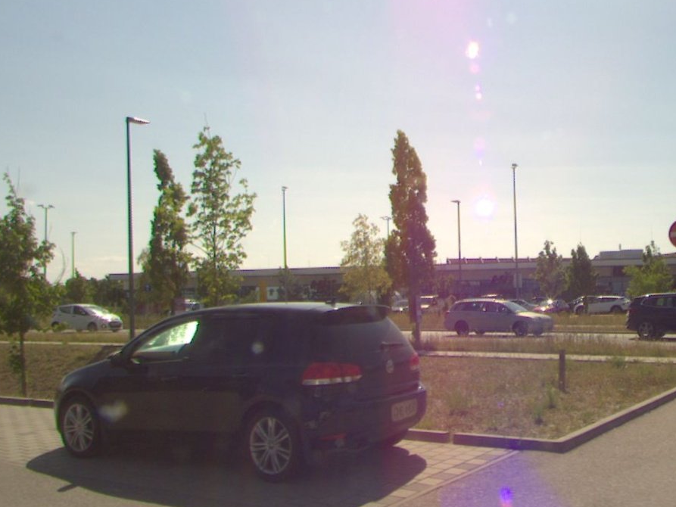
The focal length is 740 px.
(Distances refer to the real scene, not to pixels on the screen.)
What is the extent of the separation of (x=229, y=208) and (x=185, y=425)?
9.69 metres

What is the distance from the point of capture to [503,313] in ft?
95.5

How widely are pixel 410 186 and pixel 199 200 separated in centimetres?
886

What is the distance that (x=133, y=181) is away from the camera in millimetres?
25988

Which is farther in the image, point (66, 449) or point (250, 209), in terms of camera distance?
point (250, 209)

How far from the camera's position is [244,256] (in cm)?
1639

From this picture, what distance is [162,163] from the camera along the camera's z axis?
1225 inches

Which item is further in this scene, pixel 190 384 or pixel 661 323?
pixel 661 323

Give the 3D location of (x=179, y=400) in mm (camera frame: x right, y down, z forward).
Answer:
(-1406, 1296, 7121)

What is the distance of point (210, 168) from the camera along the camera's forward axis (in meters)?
17.2

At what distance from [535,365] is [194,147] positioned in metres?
8.52

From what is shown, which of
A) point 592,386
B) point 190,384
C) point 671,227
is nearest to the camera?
point 190,384

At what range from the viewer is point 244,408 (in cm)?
672

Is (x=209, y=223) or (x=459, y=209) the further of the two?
(x=459, y=209)

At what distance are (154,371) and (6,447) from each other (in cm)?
241

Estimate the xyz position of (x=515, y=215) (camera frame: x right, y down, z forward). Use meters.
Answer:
(12.24, -2.63, 50.65)

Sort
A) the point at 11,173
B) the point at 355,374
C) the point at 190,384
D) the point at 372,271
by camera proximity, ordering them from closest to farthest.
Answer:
the point at 355,374
the point at 190,384
the point at 11,173
the point at 372,271

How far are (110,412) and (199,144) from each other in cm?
992

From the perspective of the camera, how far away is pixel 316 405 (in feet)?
20.4

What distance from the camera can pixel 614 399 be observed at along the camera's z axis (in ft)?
32.8

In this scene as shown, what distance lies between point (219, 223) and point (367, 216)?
113 feet

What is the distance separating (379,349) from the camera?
6710 millimetres

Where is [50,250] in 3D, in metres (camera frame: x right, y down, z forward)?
(-7.47, -0.03, 21.80)
